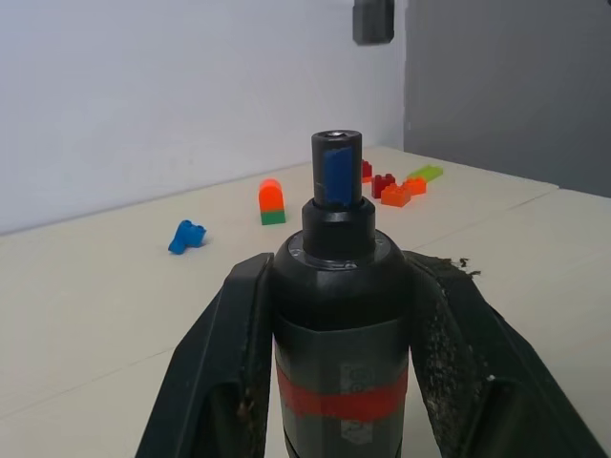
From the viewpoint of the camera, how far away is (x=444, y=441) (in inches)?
2.72

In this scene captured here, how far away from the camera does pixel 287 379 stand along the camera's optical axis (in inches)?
3.52

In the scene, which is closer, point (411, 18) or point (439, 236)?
point (439, 236)

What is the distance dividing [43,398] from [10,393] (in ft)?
0.096

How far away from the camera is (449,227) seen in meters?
0.445

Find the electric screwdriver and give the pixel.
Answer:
[341,287]

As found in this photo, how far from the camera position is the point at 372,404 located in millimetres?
85

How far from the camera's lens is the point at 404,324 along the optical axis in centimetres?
8.3

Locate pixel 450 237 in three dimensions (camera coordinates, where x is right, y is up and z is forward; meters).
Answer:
(0.164, -0.007, 0.425)

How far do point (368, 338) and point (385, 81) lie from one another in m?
0.806

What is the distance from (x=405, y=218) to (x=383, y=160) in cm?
28.6

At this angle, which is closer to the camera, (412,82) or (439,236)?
(439,236)

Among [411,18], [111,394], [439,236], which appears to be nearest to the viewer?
[111,394]

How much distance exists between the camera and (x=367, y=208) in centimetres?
8.1

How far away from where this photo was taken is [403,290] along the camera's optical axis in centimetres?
8.1

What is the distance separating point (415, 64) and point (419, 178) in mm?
359

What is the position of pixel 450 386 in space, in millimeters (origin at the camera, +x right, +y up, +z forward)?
(26, -28, 67)

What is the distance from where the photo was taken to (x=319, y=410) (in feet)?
0.282
